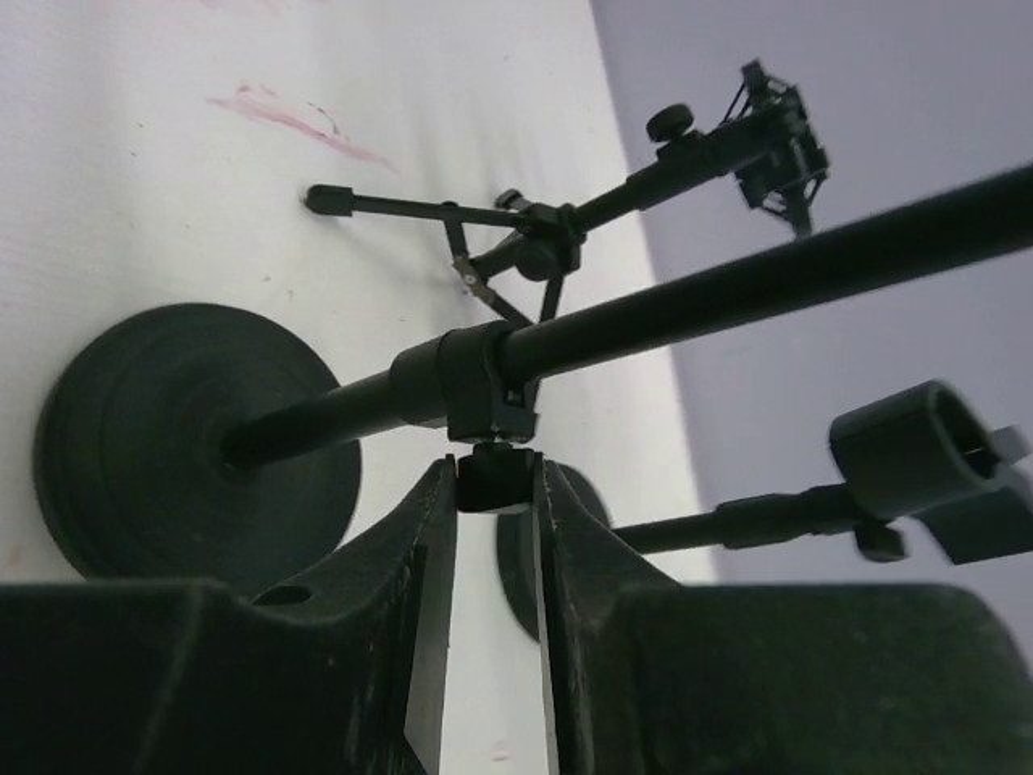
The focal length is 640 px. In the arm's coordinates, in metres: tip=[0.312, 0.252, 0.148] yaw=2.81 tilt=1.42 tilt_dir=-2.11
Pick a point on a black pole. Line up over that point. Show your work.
Black pole: pixel (980, 222)
Spot straight below the gripper: (495, 474)
Error right in the picture ≈ -0.016 m (measured in the arm's xy plane; from this camera angle, the point appears right of the landing spot)
Error up in the picture ≈ 0.012 m
Picture right, in the arm's axes = (cos(yaw), sin(yaw)) = (cos(2.81), sin(2.81)) = (-0.946, 0.326)
Picture up, in the arm's axes = (-sin(yaw), cos(yaw)) = (-0.326, -0.946)
Move = error right * picture right + error up * picture up = -0.016 * (-0.946, 0.326) + 0.012 * (-0.326, -0.946) = (0.011, -0.017) m
Goal = tip + move = (0.312, 0.252) + (0.011, -0.017) = (0.323, 0.235) m
Length of the move = sqrt(0.011^2 + (-0.017)^2) = 0.02025 m
Lined up to begin with (within 0.02 m)? 0.02025 >= 0.02, so no
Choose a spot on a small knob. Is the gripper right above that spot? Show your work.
Small knob: pixel (675, 120)
Spot straight below the gripper: (495, 474)
Error right in the picture ≈ 0.100 m
Error up in the picture ≈ 0.190 m
Picture right, in the arm's axes = (cos(yaw), sin(yaw)) = (cos(2.81), sin(2.81)) = (-0.946, 0.326)
Picture up, in the arm's axes = (-sin(yaw), cos(yaw)) = (-0.326, -0.946)
Move = error right * picture right + error up * picture up = 0.100 * (-0.946, 0.326) + 0.190 * (-0.326, -0.946) = (-0.157, -0.147) m
Goal = tip + move = (0.312, 0.252) + (-0.157, -0.147) = (0.155, 0.105) m
Length of the move = sqrt((-0.157)^2 + (-0.147)^2) = 0.215 m
Lined up (within 0.02 m)? 0.215 >= 0.02, so no
